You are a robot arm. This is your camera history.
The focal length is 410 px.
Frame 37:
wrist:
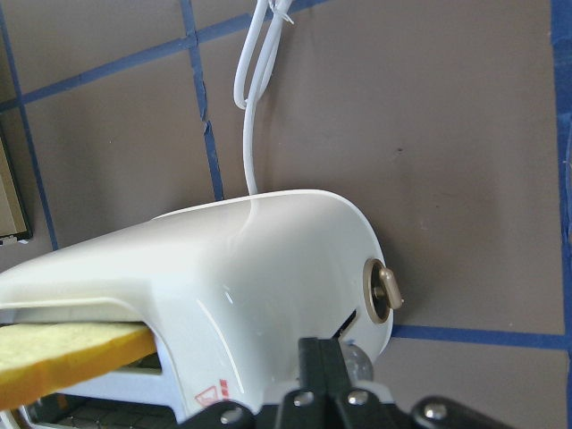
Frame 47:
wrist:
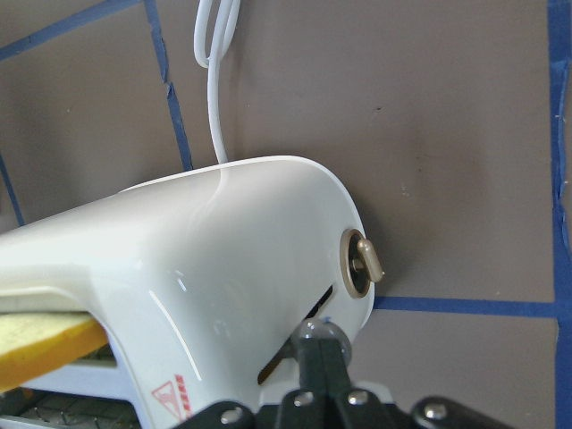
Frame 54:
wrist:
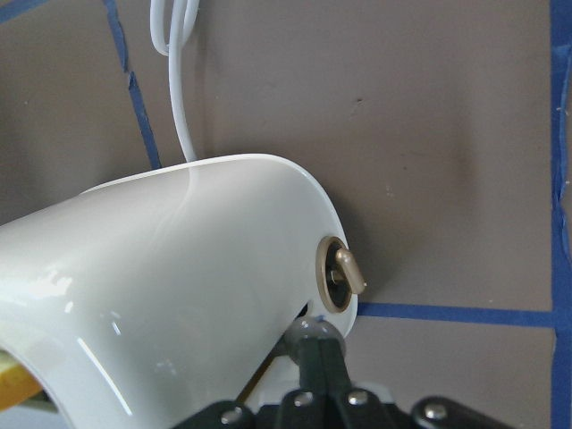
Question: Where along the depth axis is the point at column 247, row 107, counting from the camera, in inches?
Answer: approx. 9.8 in

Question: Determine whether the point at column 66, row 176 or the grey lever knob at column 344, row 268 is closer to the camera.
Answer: the grey lever knob at column 344, row 268

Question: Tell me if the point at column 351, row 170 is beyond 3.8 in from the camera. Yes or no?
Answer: yes

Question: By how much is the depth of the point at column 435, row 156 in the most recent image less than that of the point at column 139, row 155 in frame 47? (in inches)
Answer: 4.9 in

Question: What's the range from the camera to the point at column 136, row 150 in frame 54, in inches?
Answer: approx. 11.7 in

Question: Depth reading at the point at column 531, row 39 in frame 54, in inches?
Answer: approx. 7.1 in

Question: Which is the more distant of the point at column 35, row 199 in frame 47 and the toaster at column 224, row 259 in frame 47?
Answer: the point at column 35, row 199 in frame 47

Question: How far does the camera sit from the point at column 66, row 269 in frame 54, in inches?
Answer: approx. 5.2 in

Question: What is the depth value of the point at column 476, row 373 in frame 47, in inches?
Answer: approx. 10.6 in

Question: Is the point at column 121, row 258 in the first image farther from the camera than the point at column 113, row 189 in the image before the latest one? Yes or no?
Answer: no

